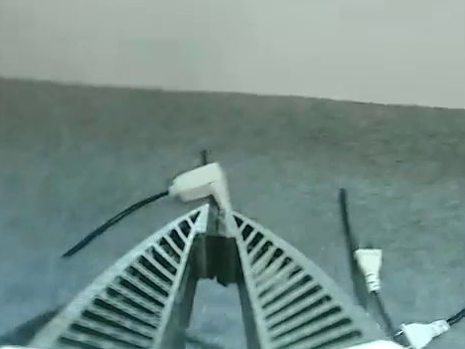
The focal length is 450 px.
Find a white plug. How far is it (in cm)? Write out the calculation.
Position in the image: (368, 258)
Edge pixels: (368, 249), (368, 290)
Size in pixels = 290 − 249 = 41 px
Actual size ≈ 3.7 cm
Depth = focal length × actual size ÷ size in pixels = 450 × 3.7 ÷ 41 = 40.6 cm
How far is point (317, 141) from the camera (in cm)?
52.2
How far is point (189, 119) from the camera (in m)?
0.565
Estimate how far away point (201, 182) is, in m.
0.462
